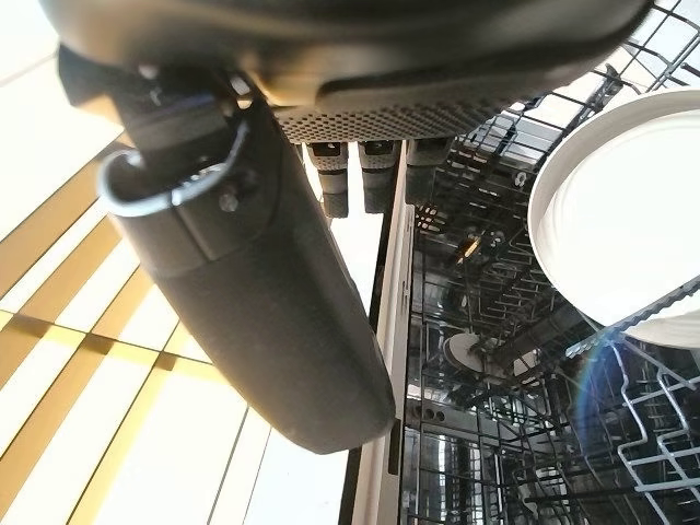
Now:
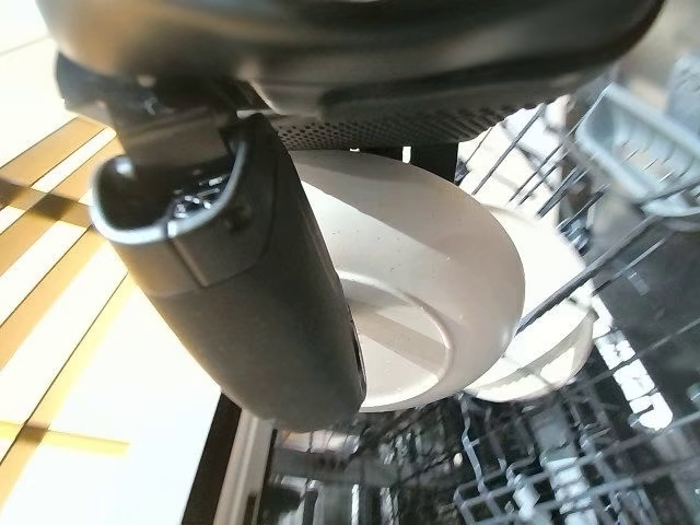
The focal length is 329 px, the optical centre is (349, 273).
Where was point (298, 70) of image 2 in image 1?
on the gripper
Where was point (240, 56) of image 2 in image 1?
on the gripper
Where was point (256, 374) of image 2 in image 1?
on the gripper
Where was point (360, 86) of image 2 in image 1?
on the gripper
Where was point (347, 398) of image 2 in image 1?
on the gripper
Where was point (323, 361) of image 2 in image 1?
on the gripper
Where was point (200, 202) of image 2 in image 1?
moved
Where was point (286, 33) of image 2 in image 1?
on the gripper
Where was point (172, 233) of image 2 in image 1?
moved
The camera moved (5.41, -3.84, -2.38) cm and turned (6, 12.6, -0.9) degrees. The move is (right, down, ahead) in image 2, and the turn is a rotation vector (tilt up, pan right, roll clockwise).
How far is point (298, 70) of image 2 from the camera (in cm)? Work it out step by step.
Match in image 1: it moves with the camera, so can't triangulate
Depth by eye ≈ 4.5 cm
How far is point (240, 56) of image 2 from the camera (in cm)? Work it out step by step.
Match in image 1: it moves with the camera, so can't triangulate
Depth by eye ≈ 4.2 cm
